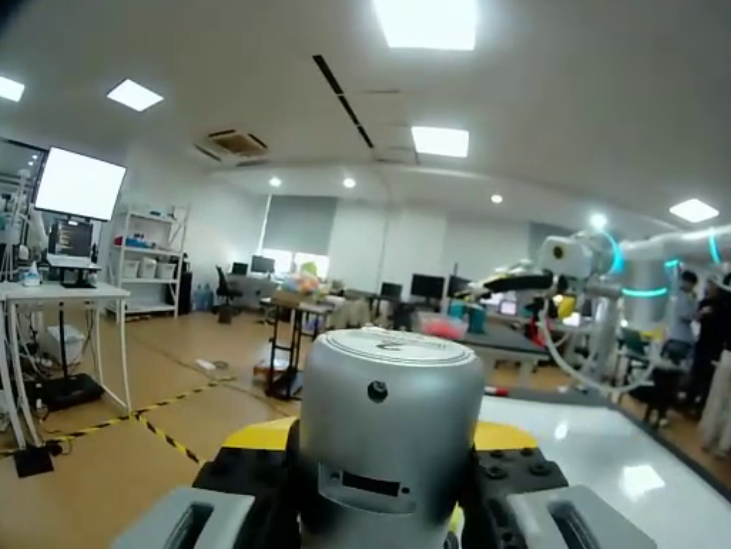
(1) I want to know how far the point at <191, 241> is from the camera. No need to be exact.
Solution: About 4.59 metres.
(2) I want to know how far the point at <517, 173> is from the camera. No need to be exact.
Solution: About 3.38 metres.
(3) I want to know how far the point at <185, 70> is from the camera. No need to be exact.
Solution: About 1.91 metres.
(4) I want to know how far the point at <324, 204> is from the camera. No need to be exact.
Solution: About 5.54 metres.
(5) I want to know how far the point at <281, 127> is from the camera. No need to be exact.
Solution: About 3.19 metres.
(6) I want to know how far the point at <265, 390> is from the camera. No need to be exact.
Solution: About 2.25 metres.
